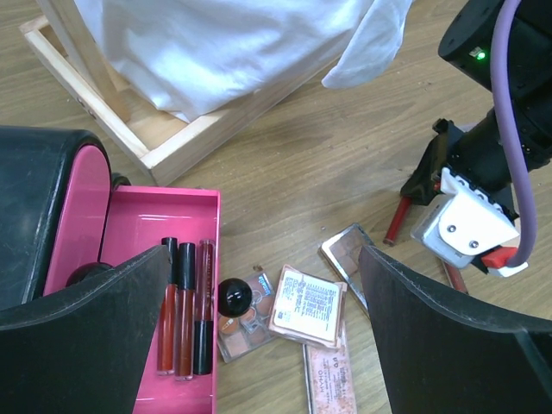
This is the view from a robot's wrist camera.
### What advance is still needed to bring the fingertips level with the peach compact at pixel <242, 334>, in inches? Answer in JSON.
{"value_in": 1.5}

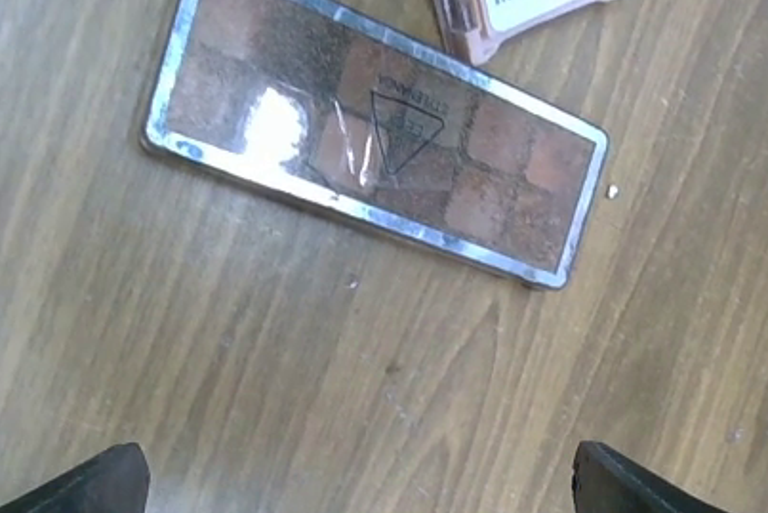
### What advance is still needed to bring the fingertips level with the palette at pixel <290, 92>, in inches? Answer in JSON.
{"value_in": 3.8}

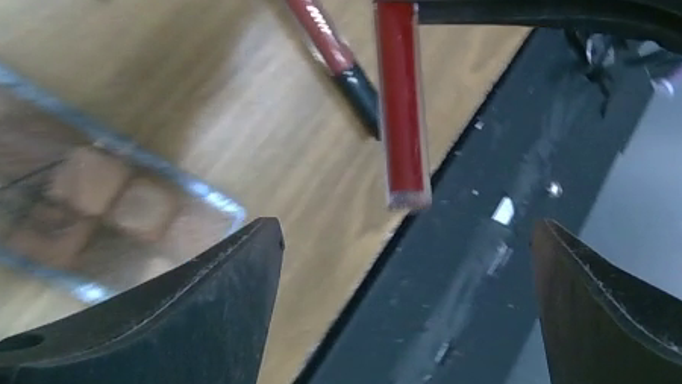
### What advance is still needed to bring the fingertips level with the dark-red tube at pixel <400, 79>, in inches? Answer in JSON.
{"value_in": 1.8}

